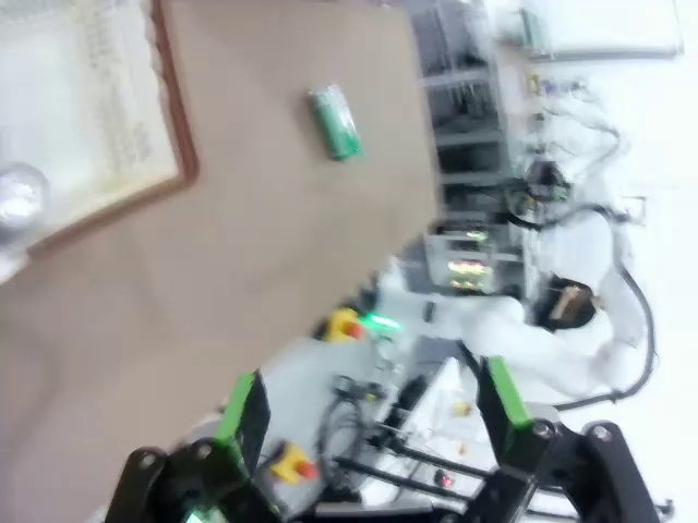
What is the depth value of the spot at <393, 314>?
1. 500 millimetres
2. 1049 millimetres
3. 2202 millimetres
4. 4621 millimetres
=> 2
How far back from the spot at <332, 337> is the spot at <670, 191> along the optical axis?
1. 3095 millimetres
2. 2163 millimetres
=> 2
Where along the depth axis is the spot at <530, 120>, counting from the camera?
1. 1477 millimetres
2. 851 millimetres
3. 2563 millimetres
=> 3
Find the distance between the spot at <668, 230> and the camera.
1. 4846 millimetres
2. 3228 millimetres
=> 2
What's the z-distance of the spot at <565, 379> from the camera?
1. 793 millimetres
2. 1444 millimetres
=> 1
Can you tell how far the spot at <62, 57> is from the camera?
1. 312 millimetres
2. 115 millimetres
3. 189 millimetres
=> 1
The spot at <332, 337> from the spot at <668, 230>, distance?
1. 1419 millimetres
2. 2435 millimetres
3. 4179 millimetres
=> 3
